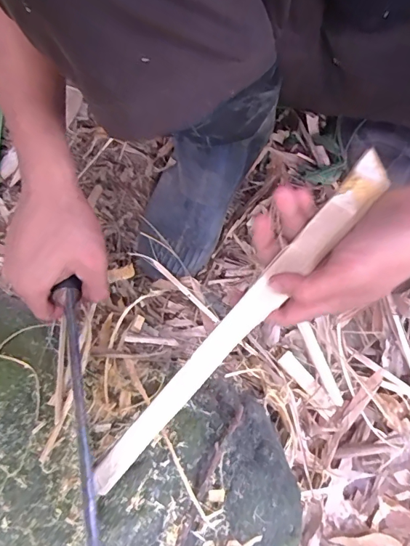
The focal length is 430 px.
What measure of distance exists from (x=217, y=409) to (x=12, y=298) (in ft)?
0.83

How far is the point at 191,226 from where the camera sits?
50.7 centimetres

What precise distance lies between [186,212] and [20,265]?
0.709ft

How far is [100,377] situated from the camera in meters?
0.42

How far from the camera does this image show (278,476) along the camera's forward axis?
16.19 inches

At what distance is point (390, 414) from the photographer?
57.4 cm

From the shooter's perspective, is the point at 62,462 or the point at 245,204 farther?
the point at 245,204

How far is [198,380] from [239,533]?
158mm

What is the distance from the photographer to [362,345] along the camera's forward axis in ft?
1.90

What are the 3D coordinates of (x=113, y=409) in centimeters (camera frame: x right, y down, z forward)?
(-8.5, 12.6, 39.3)

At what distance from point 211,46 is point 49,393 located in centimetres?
32.0

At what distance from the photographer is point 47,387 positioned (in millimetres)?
395

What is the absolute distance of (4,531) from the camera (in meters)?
0.32

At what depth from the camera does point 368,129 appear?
529mm

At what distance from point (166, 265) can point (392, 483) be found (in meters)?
0.45

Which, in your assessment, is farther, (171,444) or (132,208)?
(132,208)

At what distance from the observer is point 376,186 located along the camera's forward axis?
1.015ft

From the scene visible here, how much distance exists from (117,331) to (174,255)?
107 mm

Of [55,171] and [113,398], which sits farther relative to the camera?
[113,398]

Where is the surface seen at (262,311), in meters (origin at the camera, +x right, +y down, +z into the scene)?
(0.043, 0.029, 0.325)

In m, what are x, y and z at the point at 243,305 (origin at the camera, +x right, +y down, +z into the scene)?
(0.029, 0.025, 0.326)

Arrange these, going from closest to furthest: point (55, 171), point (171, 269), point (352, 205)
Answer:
point (352, 205), point (55, 171), point (171, 269)

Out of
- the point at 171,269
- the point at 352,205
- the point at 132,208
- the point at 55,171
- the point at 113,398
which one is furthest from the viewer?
the point at 132,208
